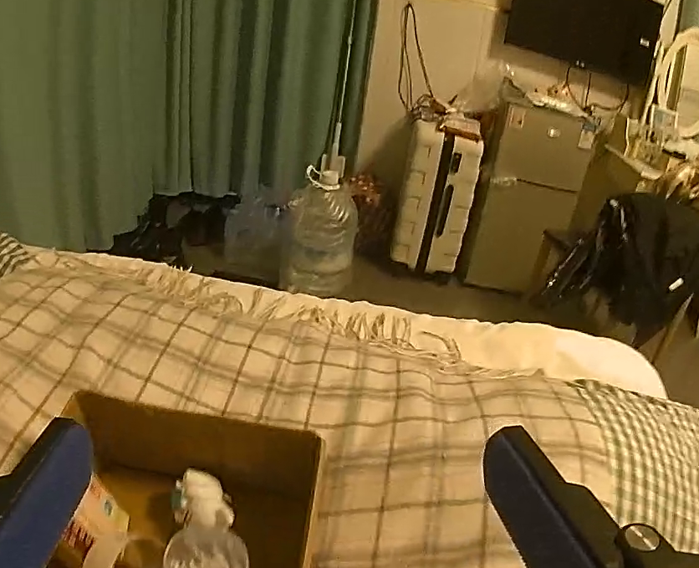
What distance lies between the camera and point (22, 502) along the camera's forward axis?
0.230ft

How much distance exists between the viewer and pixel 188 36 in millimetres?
2088

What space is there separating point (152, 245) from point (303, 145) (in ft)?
2.808

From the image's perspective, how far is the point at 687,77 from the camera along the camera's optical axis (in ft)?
6.298

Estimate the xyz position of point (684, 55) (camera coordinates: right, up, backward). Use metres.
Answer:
(1.611, 1.047, -1.876)

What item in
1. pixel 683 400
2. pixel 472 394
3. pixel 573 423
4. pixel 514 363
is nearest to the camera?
pixel 573 423

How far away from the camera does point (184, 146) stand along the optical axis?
91.97 inches

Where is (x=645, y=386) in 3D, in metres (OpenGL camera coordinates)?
(0.516, -0.175, -0.776)

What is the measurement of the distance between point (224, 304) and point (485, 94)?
1835 millimetres

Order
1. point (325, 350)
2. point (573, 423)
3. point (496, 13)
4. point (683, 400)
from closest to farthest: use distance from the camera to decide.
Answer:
point (573, 423) → point (325, 350) → point (683, 400) → point (496, 13)

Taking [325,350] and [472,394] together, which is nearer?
[472,394]

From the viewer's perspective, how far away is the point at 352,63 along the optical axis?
217.7 centimetres

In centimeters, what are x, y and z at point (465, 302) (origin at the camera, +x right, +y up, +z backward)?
(47.6, -7.5, -208.2)

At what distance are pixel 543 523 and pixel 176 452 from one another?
40.1 cm

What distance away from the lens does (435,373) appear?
618 millimetres

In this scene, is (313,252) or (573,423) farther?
(313,252)

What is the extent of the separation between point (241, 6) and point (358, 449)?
7.141ft

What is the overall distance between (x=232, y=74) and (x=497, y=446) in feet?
7.885

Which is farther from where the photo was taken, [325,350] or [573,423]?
[325,350]

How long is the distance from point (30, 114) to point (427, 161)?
1.387 metres

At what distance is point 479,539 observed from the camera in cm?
38.8

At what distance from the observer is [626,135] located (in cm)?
198.5

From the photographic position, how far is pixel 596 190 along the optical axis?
80.17 inches
